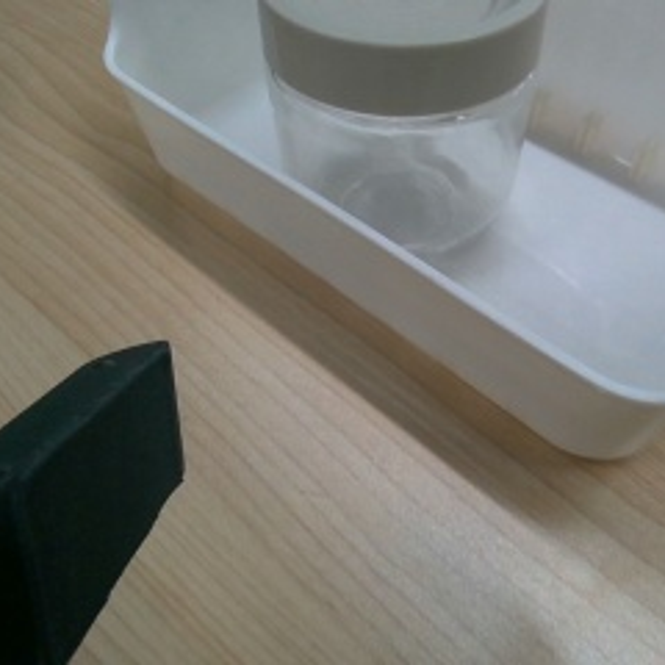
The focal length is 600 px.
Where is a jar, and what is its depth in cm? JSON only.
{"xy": [400, 126], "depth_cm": 15.4}
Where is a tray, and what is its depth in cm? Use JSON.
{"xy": [586, 403], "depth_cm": 14.0}
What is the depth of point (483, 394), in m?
0.18
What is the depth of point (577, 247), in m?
0.22
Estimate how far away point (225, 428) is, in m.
0.18
